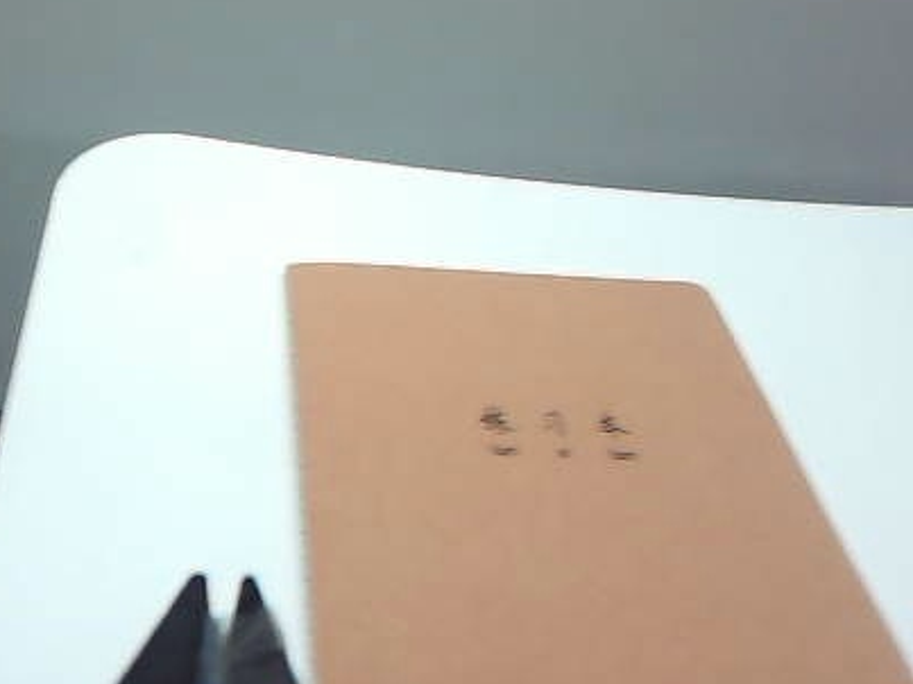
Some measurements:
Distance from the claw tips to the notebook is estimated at 0.261 meters.
